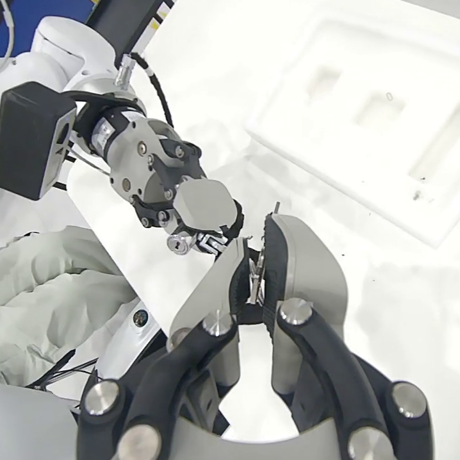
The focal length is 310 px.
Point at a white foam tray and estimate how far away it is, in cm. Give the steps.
Position in the image: (408, 120)
Opposite edges: (345, 193), (440, 38)
Size in pixels = √((440 - 345)² + (193 - 38)²) = 182 px
True size ≈ 21.6 cm
Depth = focal length · true size / size in pixels = 310 · 21.6 / 182 = 36.8 cm
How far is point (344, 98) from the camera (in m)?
0.388
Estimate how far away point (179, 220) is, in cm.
26.6
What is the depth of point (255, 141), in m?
0.473
